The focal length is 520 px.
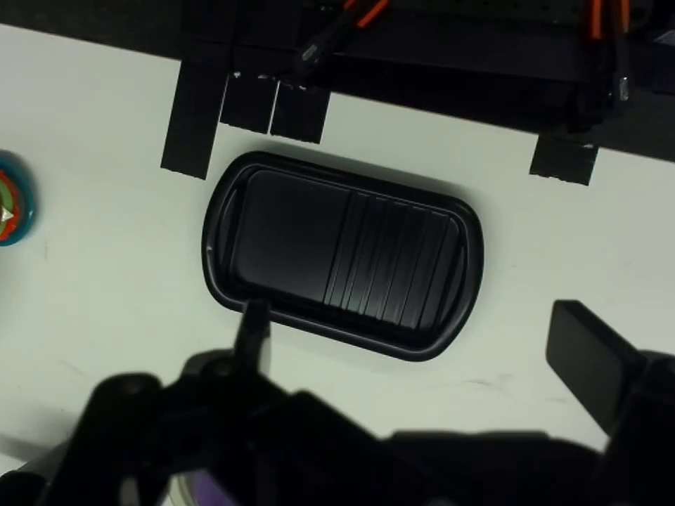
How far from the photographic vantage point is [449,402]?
505 mm

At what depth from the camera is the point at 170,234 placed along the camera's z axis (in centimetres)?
52.3

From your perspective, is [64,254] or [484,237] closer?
[484,237]

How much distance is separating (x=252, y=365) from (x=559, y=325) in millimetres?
93

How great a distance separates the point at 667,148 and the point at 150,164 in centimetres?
49.9

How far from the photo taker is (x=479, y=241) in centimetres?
46.9

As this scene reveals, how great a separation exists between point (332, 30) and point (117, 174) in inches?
10.25

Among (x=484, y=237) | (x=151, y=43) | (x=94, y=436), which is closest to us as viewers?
(x=94, y=436)

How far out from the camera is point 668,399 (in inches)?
4.00

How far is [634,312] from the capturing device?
1.561ft

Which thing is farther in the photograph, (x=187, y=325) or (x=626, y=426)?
(x=187, y=325)

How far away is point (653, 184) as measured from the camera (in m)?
0.46

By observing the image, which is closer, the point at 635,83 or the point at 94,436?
the point at 94,436

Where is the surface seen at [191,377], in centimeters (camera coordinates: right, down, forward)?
(-3.3, 2.8, 11.4)

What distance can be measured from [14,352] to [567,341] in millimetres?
606

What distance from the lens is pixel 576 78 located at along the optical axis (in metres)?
0.48

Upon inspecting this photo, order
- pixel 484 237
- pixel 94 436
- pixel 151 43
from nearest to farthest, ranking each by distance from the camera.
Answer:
pixel 94 436, pixel 484 237, pixel 151 43

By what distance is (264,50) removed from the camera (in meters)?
0.51

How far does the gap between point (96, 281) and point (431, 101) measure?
39.3 centimetres

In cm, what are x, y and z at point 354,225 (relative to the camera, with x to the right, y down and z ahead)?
(1.6, -2.6, 49.1)

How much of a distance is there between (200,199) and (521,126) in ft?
1.07

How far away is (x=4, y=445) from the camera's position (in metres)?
0.59

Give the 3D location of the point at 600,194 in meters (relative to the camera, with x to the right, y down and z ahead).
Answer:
(0.230, -0.051, 0.468)
